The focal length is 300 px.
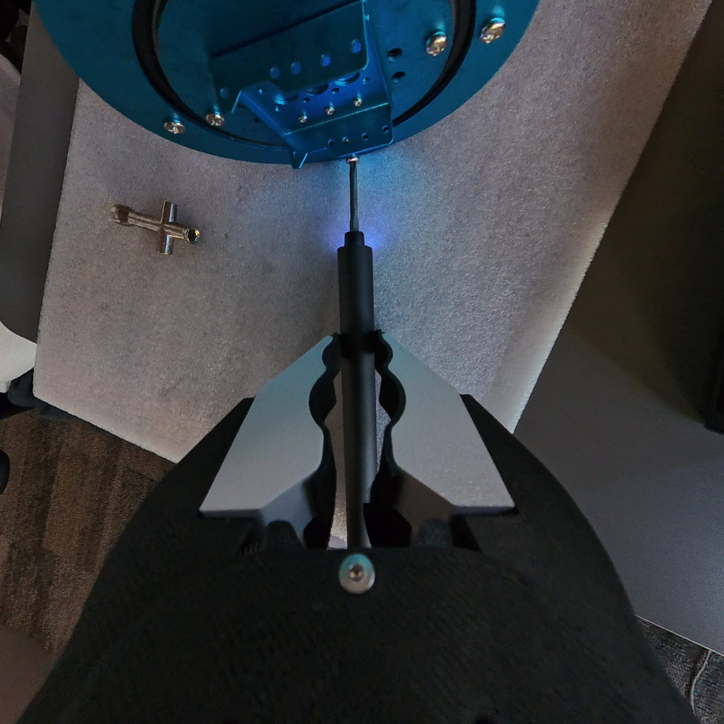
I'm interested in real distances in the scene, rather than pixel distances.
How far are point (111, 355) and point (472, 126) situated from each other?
0.750 feet

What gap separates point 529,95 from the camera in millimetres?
131

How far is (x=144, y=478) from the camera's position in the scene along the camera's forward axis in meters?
1.07

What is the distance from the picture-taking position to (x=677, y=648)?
0.81 meters

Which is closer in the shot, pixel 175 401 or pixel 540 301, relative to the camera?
pixel 540 301

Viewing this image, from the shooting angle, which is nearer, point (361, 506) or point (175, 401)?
point (361, 506)

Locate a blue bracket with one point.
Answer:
(313, 98)

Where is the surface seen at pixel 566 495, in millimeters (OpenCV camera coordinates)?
(45, 29, 66)

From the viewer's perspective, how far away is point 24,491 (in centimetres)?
118.7

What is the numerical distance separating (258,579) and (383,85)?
0.13 metres

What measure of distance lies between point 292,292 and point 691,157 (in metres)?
0.18

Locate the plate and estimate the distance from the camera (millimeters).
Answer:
[109,78], 76 millimeters

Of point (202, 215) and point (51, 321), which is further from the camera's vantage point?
point (51, 321)

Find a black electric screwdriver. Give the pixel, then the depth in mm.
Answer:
(356, 298), 137 mm

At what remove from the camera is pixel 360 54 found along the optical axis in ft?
0.23

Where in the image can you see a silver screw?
[353,159]

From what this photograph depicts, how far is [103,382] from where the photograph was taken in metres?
0.19

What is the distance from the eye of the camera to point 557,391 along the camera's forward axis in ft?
0.48

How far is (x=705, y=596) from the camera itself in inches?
5.65

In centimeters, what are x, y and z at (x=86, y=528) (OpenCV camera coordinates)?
(-104.0, 62.9, 114.7)

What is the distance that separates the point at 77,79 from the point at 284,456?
0.25m
